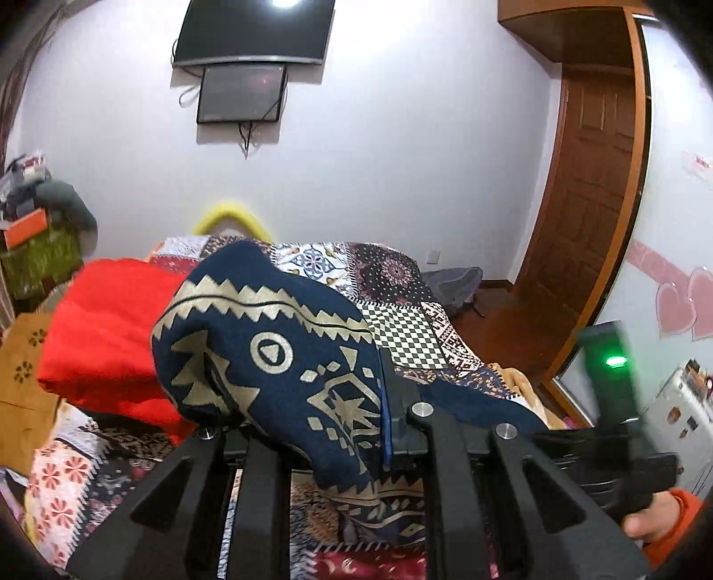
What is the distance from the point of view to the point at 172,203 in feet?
3.62

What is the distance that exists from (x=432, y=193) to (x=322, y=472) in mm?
1647

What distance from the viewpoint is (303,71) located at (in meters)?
0.98

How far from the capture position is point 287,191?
128.2 cm

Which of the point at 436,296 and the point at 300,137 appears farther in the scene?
the point at 436,296

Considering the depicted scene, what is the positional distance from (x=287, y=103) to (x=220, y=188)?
1.722 feet

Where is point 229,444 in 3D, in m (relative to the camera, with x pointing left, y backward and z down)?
(0.039, -0.066, 0.047)

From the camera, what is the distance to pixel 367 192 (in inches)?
55.55

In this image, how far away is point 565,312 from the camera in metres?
1.54

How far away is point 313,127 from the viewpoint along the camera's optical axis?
1.15 metres

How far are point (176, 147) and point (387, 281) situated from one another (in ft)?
3.88

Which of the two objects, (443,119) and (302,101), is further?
(443,119)

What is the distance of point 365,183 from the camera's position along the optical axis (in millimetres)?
1380

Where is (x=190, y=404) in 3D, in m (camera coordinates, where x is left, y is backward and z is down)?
(0.051, -0.066, 0.035)

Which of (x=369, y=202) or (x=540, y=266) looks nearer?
(x=369, y=202)

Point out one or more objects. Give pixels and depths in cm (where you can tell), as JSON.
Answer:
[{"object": "black flat-screen TV", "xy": [253, 31]}, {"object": "smaller dark framed screen", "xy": [243, 93], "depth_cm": 90.4}]

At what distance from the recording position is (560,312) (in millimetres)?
1587

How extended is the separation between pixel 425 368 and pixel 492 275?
5.972 ft
